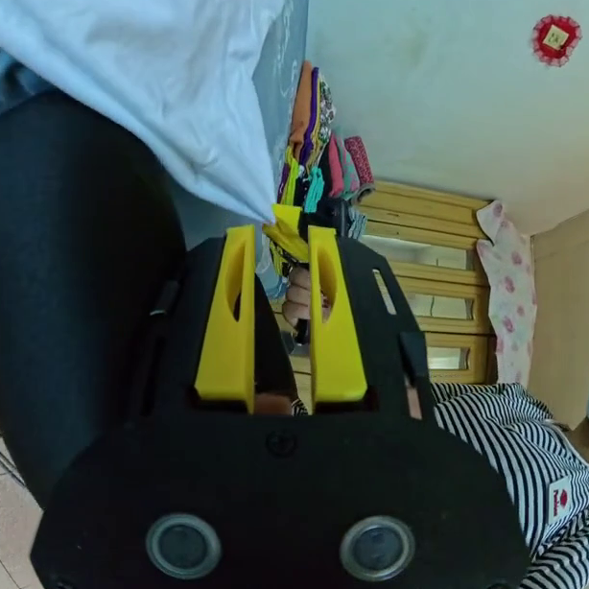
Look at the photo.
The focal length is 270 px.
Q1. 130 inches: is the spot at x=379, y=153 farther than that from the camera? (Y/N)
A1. N

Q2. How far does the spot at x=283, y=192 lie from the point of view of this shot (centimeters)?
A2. The camera is 94.9 centimeters from the spot at x=283, y=192.

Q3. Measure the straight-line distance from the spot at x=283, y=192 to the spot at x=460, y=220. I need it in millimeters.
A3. That's roughly 1854 millimeters.

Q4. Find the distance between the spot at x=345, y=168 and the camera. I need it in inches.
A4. Around 57.7 inches.

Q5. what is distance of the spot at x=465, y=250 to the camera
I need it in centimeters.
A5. Close to 204.4 centimeters.

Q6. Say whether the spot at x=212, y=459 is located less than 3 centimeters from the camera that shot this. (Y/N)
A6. N

